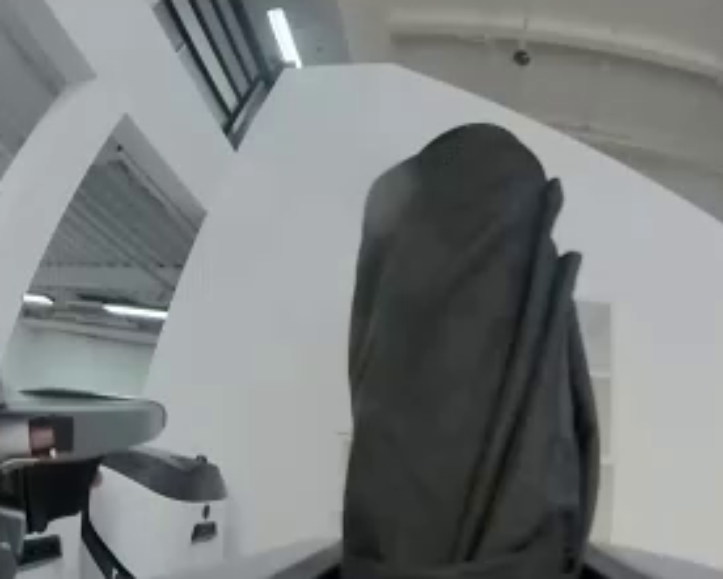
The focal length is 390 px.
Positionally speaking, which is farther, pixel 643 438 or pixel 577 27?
pixel 577 27

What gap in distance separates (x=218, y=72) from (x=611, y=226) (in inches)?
102.81

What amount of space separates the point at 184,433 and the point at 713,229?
9.516 ft

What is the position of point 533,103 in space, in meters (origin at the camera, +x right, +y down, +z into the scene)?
(2.174, -2.593, 4.820)

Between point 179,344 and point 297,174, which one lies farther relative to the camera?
point 297,174

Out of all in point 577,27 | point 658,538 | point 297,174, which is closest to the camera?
point 658,538

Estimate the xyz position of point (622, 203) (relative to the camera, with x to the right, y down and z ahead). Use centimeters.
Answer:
(134.3, -50.5, 178.7)

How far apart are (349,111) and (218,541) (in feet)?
7.790

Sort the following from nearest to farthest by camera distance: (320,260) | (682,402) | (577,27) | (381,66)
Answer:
1. (682,402)
2. (320,260)
3. (381,66)
4. (577,27)

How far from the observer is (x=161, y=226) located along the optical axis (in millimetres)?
2775

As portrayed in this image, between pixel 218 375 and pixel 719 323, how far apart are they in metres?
2.401

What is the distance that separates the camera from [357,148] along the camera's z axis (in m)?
2.295

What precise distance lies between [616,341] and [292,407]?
1353mm

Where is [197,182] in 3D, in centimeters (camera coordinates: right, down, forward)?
(-92.4, -60.3, 224.7)

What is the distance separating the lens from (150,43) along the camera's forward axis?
180.2 cm

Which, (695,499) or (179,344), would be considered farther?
(179,344)

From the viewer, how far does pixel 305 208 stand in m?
2.158

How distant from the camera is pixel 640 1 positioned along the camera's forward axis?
3.450 meters

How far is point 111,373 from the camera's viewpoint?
3.971m

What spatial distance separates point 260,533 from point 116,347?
3.435 metres

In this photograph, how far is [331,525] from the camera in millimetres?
1217

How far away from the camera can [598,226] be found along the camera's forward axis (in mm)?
1742

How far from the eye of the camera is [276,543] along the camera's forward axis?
143.9cm
